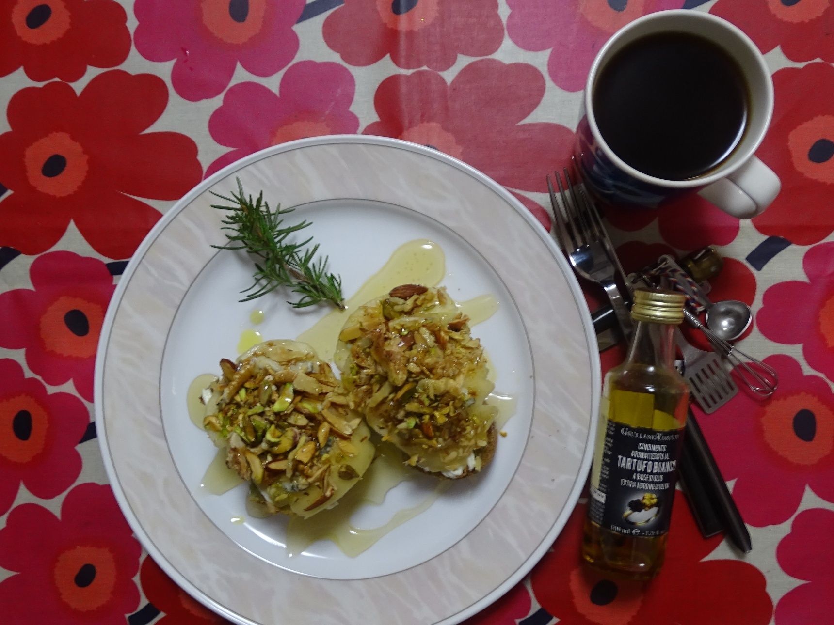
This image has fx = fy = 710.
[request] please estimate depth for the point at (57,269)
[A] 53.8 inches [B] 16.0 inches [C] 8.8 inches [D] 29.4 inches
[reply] B
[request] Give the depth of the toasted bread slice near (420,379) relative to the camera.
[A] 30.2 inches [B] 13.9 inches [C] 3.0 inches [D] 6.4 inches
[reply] B
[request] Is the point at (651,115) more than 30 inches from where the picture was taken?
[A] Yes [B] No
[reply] B
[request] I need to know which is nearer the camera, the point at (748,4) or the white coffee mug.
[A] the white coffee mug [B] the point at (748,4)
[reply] A
